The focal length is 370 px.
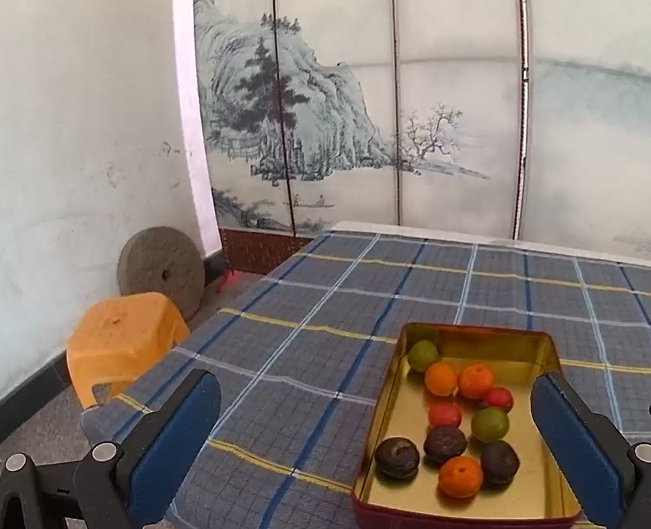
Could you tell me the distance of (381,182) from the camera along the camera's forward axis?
4.501ft

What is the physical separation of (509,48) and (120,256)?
1697 mm

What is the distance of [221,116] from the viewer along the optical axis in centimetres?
159.3

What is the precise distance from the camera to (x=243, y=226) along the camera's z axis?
182.0cm

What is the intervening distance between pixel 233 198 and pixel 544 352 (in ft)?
5.35

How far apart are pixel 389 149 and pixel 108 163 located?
1.20 meters

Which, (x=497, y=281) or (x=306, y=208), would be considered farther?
(x=306, y=208)

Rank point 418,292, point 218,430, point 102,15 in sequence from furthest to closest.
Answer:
point 102,15, point 418,292, point 218,430

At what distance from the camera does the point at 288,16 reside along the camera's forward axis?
1.24 meters

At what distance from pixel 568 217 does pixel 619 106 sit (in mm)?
369

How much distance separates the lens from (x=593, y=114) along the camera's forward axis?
74.4 centimetres

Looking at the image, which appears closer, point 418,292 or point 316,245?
point 418,292

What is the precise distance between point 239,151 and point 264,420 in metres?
1.47

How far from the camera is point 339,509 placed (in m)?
0.26

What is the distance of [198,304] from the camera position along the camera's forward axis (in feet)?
5.84

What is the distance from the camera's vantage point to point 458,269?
2.030 feet

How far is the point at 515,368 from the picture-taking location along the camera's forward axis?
0.38m

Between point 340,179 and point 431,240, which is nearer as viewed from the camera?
point 431,240

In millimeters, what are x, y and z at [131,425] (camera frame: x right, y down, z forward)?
(-233, 184, 360)

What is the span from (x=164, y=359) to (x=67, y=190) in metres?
1.21

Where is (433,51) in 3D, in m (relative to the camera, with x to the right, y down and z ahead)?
(0.329, -0.690, 1.015)

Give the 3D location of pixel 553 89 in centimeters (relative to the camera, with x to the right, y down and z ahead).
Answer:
(60.0, -48.2, 77.6)

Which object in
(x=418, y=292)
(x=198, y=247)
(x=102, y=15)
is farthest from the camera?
(x=198, y=247)
